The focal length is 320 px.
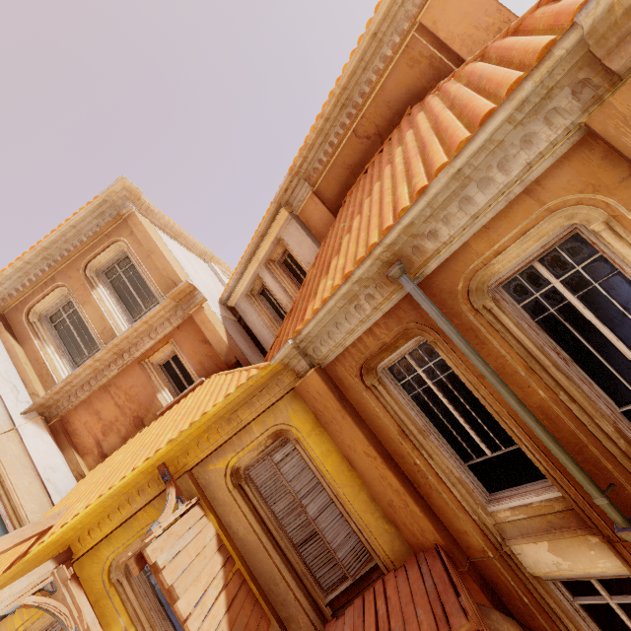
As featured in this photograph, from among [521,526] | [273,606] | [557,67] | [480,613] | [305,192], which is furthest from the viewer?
[305,192]

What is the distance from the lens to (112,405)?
8.91 meters

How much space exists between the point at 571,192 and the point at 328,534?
20.5 feet

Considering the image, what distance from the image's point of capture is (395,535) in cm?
552

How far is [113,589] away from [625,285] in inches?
372

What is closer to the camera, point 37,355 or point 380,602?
point 380,602

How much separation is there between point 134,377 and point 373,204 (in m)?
8.05

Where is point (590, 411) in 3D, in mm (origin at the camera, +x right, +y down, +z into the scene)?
(3180, 1113, 3654)

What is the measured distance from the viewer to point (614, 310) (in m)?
3.52

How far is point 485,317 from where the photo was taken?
13.2ft

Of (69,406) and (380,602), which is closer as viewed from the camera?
(380,602)

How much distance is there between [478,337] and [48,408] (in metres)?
11.1

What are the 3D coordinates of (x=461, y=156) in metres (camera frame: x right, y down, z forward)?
(1.46, -1.59, 3.14)

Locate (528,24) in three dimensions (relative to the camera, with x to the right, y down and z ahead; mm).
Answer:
(2157, -2943, 3188)

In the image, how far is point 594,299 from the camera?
11.8 feet

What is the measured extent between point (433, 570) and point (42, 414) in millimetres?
10438

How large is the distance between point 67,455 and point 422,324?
10083mm

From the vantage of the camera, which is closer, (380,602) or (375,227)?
(375,227)

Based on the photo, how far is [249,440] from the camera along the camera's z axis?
6102 millimetres

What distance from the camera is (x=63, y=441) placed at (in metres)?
8.77

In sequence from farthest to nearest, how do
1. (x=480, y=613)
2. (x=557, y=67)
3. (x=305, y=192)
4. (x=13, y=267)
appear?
(x=13, y=267)
(x=305, y=192)
(x=480, y=613)
(x=557, y=67)

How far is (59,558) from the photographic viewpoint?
5770 mm

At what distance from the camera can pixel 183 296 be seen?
8773mm
